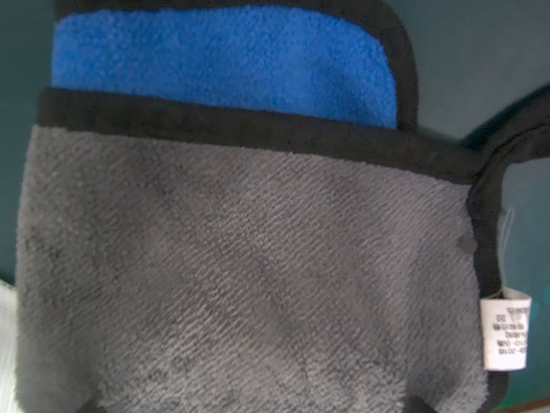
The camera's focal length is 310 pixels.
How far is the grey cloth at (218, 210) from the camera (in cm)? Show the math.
Real size ~ 16.3 cm
Edges: (24, 176), (499, 260)
Size in pixels = sqrt((499 - 24)**2 + (260 - 176)**2) = 482 px
Depth = focal length * real size / size in pixels = 310 * 16.3 / 482 = 10.5 cm
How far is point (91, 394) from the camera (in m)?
0.093
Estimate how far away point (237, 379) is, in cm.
9.4
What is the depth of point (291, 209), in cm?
9.9
